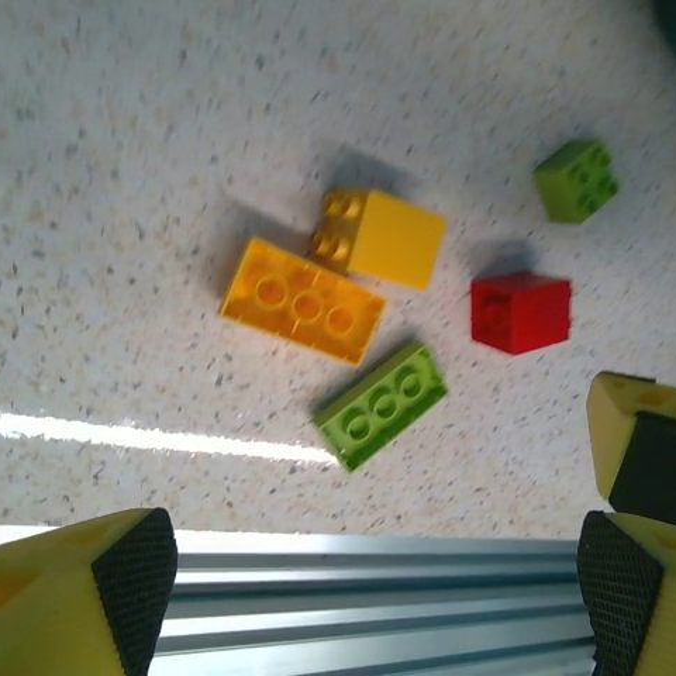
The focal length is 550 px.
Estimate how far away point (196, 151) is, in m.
0.201
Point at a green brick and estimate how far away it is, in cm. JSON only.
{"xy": [383, 404], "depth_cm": 26.0}
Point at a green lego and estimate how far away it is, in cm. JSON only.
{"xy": [576, 183], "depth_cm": 26.5}
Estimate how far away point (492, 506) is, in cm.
32.8
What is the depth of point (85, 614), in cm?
6.7
